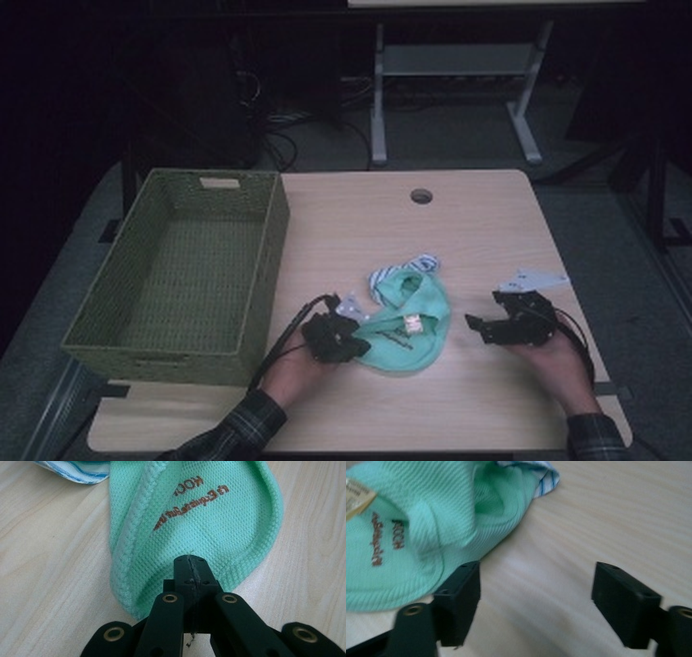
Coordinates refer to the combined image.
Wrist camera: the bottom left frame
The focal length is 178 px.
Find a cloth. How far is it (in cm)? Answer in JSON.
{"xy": [191, 513], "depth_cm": 12.9}
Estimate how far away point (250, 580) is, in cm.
12.0
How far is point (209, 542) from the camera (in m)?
0.12
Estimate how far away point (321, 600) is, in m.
0.12
